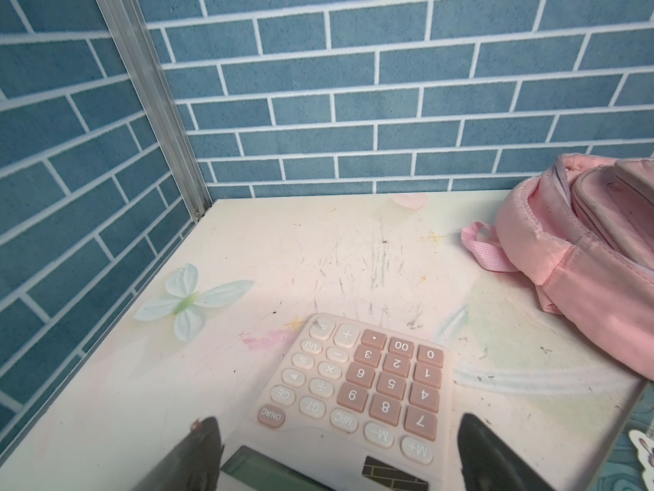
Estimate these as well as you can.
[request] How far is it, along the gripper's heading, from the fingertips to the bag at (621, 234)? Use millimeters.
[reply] 143
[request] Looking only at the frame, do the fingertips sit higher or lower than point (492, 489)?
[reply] higher
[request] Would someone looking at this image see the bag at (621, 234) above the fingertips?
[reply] yes
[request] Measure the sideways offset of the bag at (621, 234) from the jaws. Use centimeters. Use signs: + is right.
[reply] 22.9
